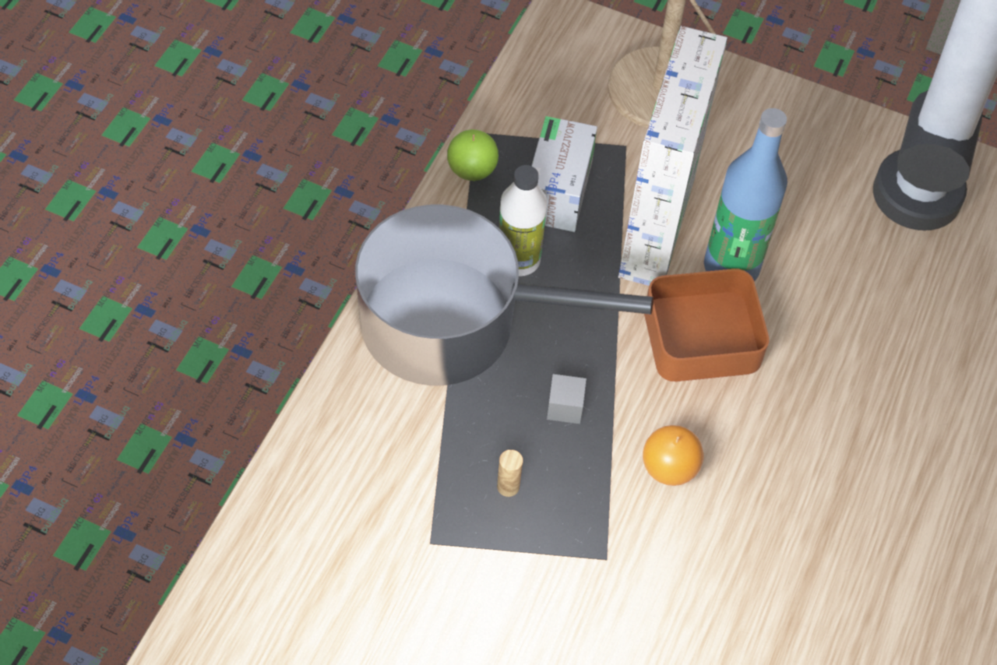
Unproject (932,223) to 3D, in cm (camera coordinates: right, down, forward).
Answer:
(58.2, -14.7, 222.8)

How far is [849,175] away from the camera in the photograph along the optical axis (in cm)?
229.2

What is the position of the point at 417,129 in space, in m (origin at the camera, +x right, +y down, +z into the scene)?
(-0.153, -0.383, 3.135)

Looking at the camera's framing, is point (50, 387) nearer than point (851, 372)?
No

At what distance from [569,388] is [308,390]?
326 mm

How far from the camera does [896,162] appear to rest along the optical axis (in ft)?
7.425

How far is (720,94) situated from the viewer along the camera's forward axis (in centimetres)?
236.0

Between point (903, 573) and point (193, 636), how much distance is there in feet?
2.733

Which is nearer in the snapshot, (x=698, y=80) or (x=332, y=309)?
(x=698, y=80)

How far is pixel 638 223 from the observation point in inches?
81.63

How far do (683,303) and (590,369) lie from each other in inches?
6.35

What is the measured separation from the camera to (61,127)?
10.173 ft

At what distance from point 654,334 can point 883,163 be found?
1.421 ft

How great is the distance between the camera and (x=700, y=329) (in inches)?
84.30

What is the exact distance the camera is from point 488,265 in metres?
2.146

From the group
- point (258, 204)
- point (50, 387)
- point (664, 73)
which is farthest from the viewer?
point (258, 204)

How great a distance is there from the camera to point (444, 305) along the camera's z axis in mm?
2140

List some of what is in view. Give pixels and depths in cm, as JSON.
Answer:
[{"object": "pot", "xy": [450, 294], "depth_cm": 214.9}, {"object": "box", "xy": [564, 168], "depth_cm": 217.5}]
